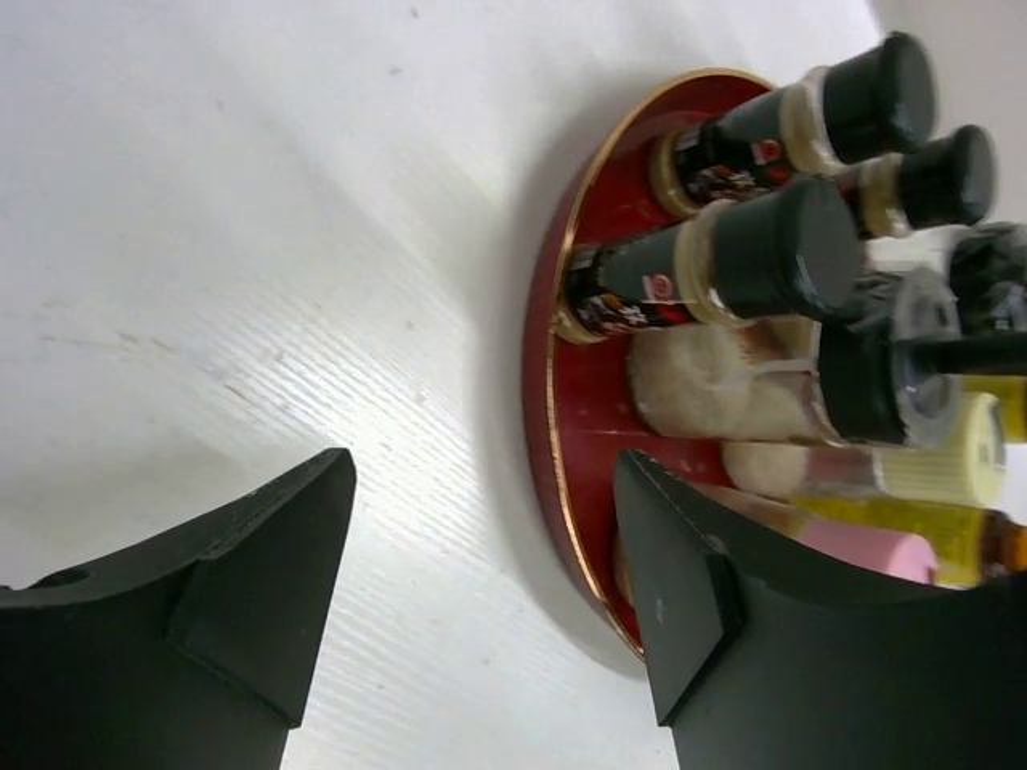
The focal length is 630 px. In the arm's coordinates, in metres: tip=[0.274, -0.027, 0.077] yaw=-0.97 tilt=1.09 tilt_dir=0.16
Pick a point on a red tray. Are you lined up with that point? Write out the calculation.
Red tray: pixel (580, 413)
Going straight down, the gripper lands at: (356, 453)
Gap right in the image ~ 0.099 m
Gap up in the image ~ 0.013 m
Image right, in the arm's axes = (cos(yaw), sin(yaw)) = (cos(-0.97), sin(-0.97)) = (0.565, -0.825)
Image up, in the arm's axes = (-sin(yaw), cos(yaw)) = (0.825, 0.565)
Move = gap right * image right + gap up * image up = 0.099 * (0.565, -0.825) + 0.013 * (0.825, 0.565) = (0.067, -0.074) m
New position = tip + move = (0.274, -0.027) + (0.067, -0.074) = (0.341, -0.101) m
Length of the move = sqrt(0.067**2 + (-0.074)**2) = 0.100 m
Lined up (within 0.02 m)? 0.100 >= 0.02, so no
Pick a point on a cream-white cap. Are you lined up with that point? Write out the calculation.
Cream-white cap: pixel (960, 472)
Going straight down, the gripper lands at: (356, 453)
Gap right in the image ~ 0.200 m
Gap up in the image ~ -0.011 m
Image right, in the arm's axes = (cos(yaw), sin(yaw)) = (cos(-0.97), sin(-0.97)) = (0.565, -0.825)
Image up, in the arm's axes = (-sin(yaw), cos(yaw)) = (0.825, 0.565)
Move = gap right * image right + gap up * image up = 0.200 * (0.565, -0.825) + (-0.011) * (0.825, 0.565) = (0.104, -0.171) m
New position = tip + move = (0.274, -0.027) + (0.104, -0.171) = (0.378, -0.198) m
Length of the move = sqrt(0.104**2 + (-0.171)**2) = 0.200 m
Lined up (within 0.02 m)? 0.200 >= 0.02, so no
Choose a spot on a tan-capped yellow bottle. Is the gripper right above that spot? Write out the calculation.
Tan-capped yellow bottle: pixel (979, 544)
Going straight down, the gripper lands at: (356, 453)
Gap right in the image ~ 0.230 m
Gap up in the image ~ -0.043 m
Image right, in the arm's axes = (cos(yaw), sin(yaw)) = (cos(-0.97), sin(-0.97)) = (0.565, -0.825)
Image up, in the arm's axes = (-sin(yaw), cos(yaw)) = (0.825, 0.565)
Move = gap right * image right + gap up * image up = 0.230 * (0.565, -0.825) + (-0.043) * (0.825, 0.565) = (0.094, -0.214) m
New position = tip + move = (0.274, -0.027) + (0.094, -0.214) = (0.368, -0.241) m
Length of the move = sqrt(0.094**2 + (-0.214)**2) = 0.234 m
Lined up (within 0.02 m)? 0.234 >= 0.02, so no
